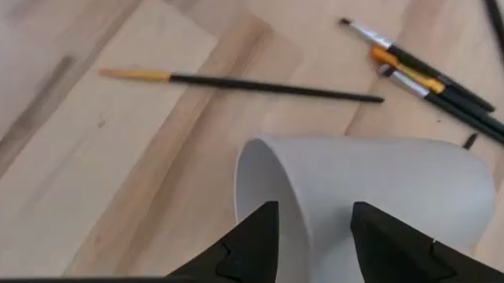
The answer for where the white cup at x=418, y=178 is vertically in the image relative to the thin paintbrush at x=149, y=76 is down.
Best lateral move for the gripper to clear the white cup at x=418, y=178: left.
For the white cup at x=418, y=178 to get to the thin paintbrush at x=149, y=76, it must be dragged across the image to the left.
